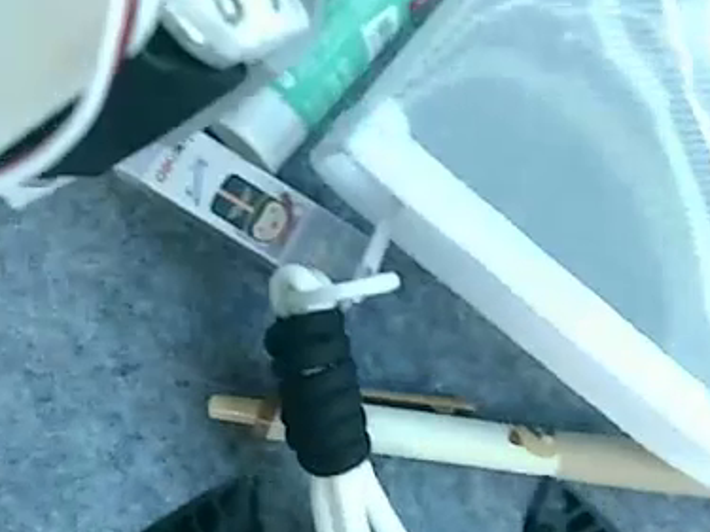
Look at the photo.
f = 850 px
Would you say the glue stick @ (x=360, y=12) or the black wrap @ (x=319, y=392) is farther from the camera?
That's the glue stick.
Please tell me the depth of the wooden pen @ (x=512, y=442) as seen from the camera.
187 mm or so.
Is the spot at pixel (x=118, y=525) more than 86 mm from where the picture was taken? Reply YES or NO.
YES
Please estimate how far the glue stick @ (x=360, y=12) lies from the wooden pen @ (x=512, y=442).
Approximately 101 mm.
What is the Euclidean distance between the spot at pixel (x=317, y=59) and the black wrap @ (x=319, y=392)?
Roughly 75 mm in a straight line.
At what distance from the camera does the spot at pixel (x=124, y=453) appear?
Estimated at 183 mm.
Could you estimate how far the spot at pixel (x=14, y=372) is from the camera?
Around 183 mm.
